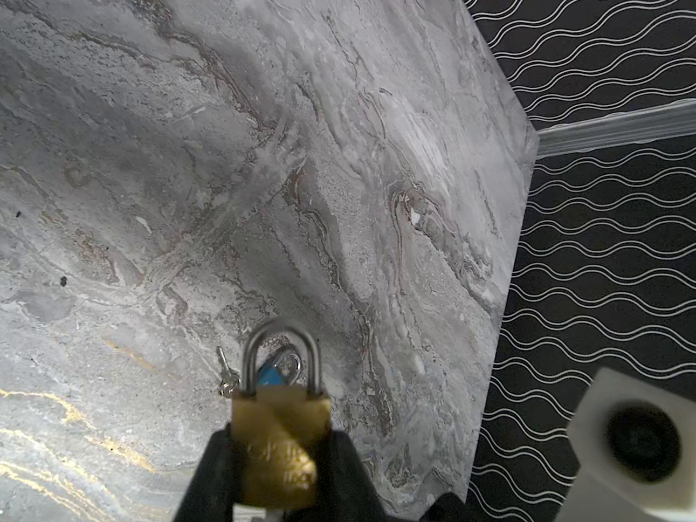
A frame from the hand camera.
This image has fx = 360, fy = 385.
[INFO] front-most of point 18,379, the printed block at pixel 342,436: Not in view.
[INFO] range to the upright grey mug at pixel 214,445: No upright grey mug visible.
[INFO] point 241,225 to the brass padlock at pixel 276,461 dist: 24.0 cm.
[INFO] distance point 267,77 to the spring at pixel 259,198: No spring visible.
